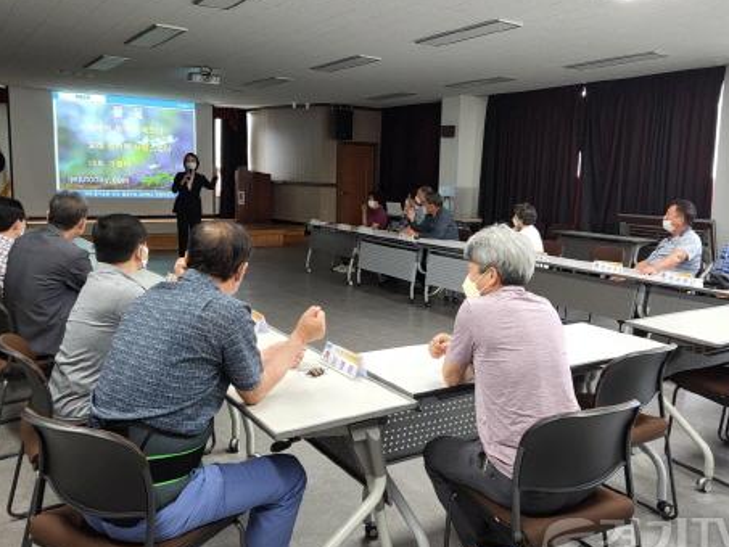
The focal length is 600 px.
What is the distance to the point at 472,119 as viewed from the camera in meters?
9.89

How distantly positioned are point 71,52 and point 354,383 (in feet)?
22.4

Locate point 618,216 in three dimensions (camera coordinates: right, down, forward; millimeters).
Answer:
(3418, -769, 7859)

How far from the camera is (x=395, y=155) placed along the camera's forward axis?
12254 mm

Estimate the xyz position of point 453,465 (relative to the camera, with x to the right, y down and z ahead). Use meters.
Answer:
(0.28, 0.59, 1.87)

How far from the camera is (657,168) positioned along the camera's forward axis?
7544 mm

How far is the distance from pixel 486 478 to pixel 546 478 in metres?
0.20

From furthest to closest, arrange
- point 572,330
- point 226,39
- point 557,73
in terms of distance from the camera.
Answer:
point 557,73
point 226,39
point 572,330

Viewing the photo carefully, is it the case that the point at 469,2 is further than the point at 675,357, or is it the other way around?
the point at 469,2

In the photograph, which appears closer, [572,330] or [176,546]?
[176,546]

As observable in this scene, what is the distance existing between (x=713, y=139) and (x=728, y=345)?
5334 mm

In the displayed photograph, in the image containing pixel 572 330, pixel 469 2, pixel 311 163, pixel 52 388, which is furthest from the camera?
pixel 311 163

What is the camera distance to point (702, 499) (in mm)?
2603

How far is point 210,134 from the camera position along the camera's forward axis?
39.9 ft

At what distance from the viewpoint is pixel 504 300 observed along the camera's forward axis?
1780mm

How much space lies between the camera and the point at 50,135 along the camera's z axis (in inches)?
424

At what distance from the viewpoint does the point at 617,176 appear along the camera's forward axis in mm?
8043

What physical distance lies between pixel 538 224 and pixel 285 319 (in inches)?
205

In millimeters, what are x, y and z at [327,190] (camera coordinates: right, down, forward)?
(-740, -1698, 12267)

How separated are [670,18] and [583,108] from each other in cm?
386

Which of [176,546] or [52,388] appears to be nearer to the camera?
[176,546]

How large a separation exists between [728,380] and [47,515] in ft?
9.36

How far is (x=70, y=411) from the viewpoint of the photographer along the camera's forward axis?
2157mm
